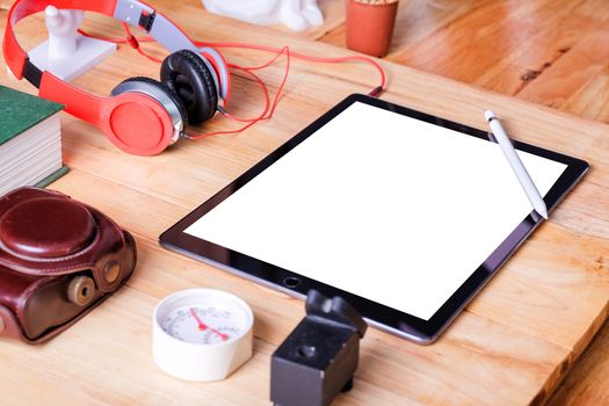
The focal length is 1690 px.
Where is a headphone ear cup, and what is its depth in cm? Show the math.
Position in the image: (191, 84)
Opposite edges: (174, 52), (210, 117)
Size in the image = sqrt((210 - 174)^2 + (117 - 52)^2) = 74 px
Physical size: about 7.0 cm
Depth = focal length * physical size / size in the image = 1690 * 7.0 / 74 = 159.9 cm
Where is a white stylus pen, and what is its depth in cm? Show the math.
Position in the image: (516, 164)
Opposite edges: (486, 110), (546, 218)
Size in the image = sqrt((546 - 486)^2 + (218 - 110)^2) = 124 px
Physical size: about 11.3 cm
Depth = focal length * physical size / size in the image = 1690 * 11.3 / 124 = 154.0 cm
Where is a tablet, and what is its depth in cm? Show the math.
Position in the image: (379, 214)
Opposite edges: (160, 238), (585, 172)
Size in the image = sqrt((585 - 160)^2 + (238 - 172)^2) = 430 px
Physical size: about 37.7 cm
Depth = focal length * physical size / size in the image = 1690 * 37.7 / 430 = 148.2 cm
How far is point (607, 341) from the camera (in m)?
1.481
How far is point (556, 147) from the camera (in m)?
1.629
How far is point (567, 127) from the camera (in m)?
1.668
